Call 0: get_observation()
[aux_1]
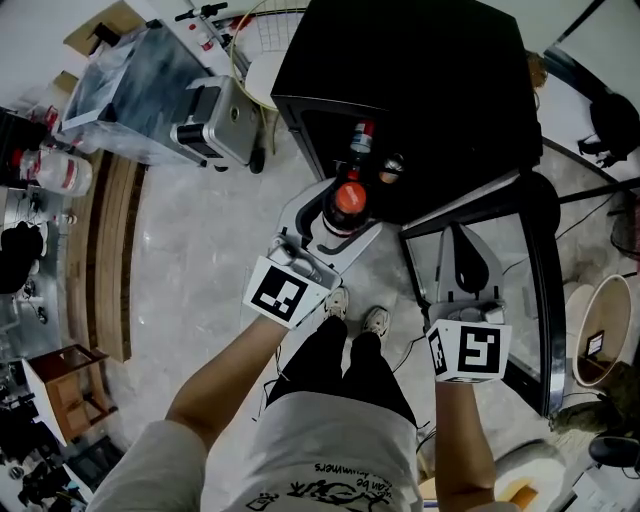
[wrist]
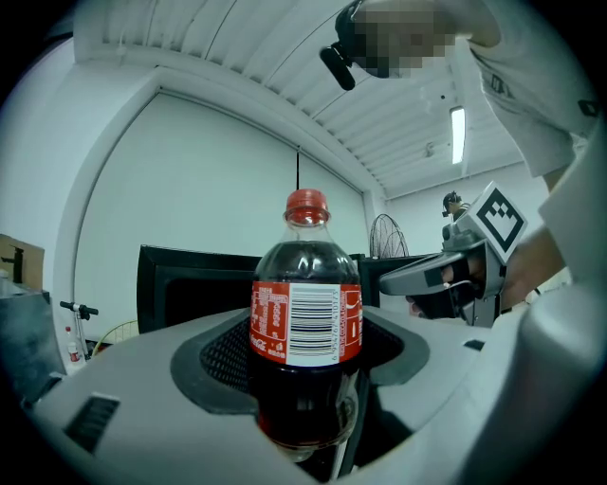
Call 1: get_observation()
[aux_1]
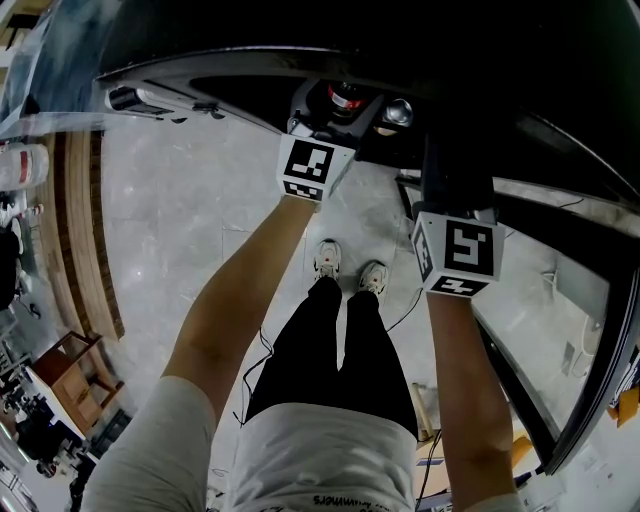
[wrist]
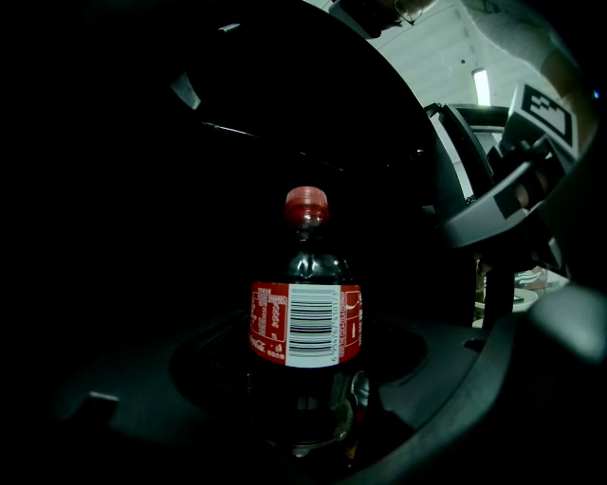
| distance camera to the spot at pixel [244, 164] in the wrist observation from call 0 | 1.115 m |
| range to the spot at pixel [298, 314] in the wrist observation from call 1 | 0.066 m |
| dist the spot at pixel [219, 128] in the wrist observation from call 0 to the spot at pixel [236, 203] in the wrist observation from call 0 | 0.754 m |
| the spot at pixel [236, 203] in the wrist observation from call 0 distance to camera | 1.037 m |
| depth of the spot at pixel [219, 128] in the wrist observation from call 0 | 0.972 m |
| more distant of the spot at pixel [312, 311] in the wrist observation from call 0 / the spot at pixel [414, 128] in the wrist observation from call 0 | The spot at pixel [414, 128] in the wrist observation from call 0 |
